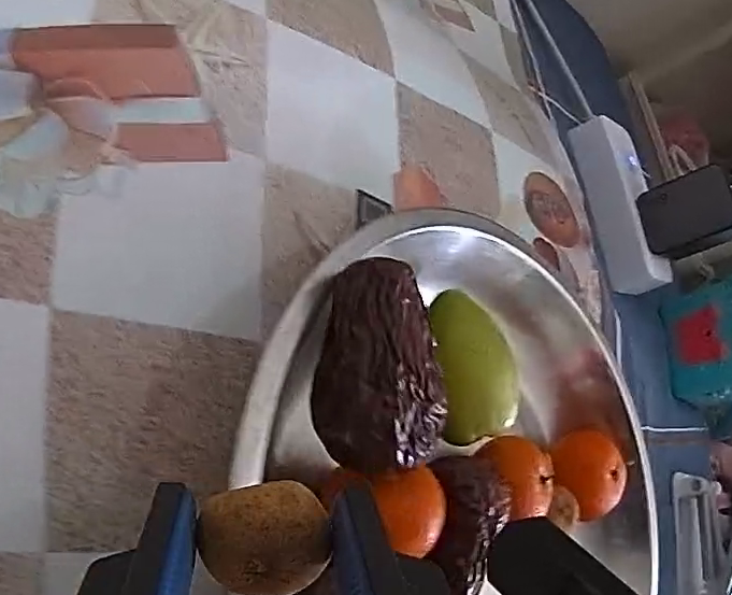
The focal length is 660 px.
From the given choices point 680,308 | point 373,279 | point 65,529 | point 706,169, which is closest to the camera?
point 65,529

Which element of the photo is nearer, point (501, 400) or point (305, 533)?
point (305, 533)

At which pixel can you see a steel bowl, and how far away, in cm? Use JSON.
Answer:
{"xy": [276, 345], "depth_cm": 16.0}

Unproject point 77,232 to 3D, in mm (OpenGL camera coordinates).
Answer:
(-77, 18, -164)

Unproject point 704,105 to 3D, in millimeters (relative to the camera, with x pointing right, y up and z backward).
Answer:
(400, 221, -675)

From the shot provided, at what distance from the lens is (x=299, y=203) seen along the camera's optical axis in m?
0.223

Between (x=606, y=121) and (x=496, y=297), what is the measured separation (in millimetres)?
228

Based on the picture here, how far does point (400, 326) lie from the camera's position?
169 millimetres

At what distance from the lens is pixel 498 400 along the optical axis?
21.8cm

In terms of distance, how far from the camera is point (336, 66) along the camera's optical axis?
25.3 centimetres

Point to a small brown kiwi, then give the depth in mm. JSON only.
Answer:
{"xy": [262, 538], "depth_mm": 114}

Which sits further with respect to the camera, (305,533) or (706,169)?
(706,169)

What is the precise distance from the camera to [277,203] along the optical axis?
216mm

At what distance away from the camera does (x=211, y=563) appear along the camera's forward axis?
115mm

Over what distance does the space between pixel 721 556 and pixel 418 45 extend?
0.371 metres

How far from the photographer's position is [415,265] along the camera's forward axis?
0.227 meters

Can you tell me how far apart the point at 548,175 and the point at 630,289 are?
11.6 cm

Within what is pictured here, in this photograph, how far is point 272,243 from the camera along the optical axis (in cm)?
21.1

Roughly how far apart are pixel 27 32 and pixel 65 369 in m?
0.101
